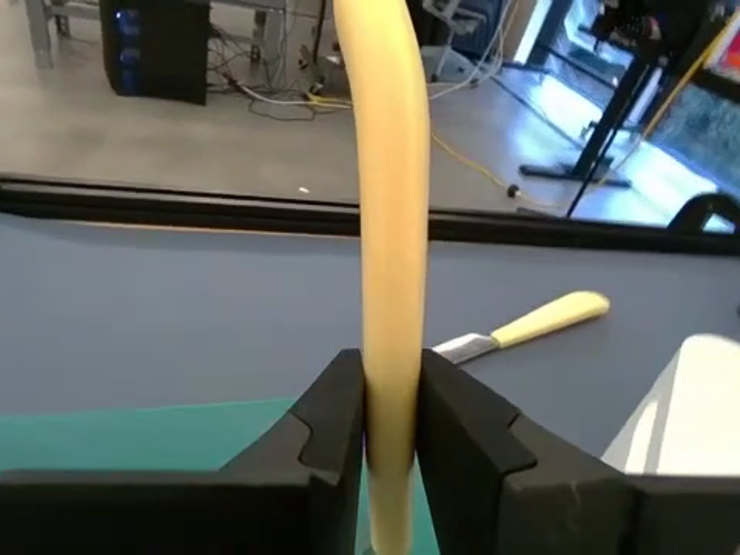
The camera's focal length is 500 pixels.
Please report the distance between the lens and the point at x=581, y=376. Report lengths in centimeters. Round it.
Around 31 cm
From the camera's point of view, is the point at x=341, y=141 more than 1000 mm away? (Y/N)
Y
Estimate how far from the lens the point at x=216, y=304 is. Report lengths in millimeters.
Around 274 mm
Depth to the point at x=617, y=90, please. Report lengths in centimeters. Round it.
Around 270 cm
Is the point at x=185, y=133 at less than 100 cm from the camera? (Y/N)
N
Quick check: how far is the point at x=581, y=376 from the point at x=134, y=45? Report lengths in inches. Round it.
Around 107 in
